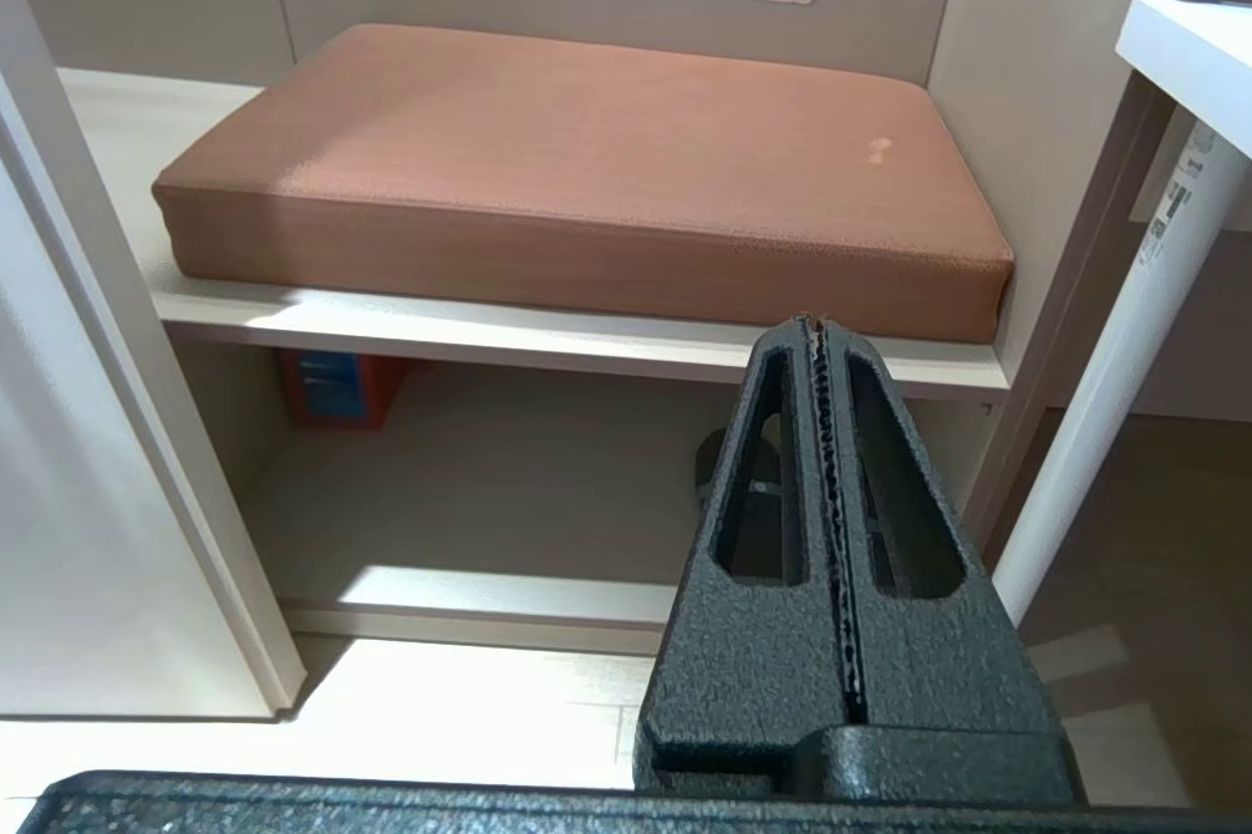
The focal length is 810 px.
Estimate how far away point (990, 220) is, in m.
0.677
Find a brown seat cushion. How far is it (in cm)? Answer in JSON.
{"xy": [473, 166], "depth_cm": 65.5}
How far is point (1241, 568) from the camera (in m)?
1.069
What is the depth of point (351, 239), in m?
0.630
